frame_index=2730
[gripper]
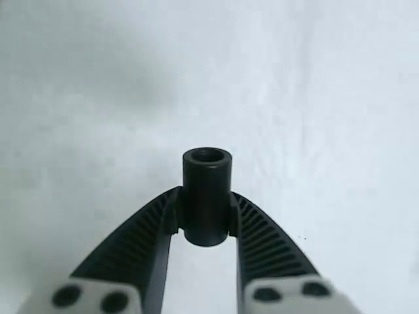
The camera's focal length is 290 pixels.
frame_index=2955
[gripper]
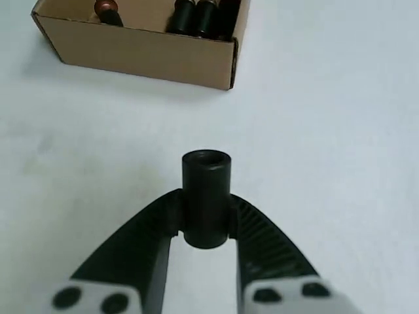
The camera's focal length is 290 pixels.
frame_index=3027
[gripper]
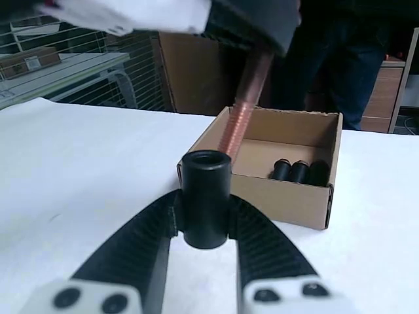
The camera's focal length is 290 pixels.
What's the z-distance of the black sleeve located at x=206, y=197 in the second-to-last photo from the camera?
~12 cm
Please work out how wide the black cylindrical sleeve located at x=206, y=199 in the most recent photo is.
~2 cm
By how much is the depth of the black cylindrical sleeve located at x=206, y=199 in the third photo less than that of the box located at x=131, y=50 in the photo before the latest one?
11 cm
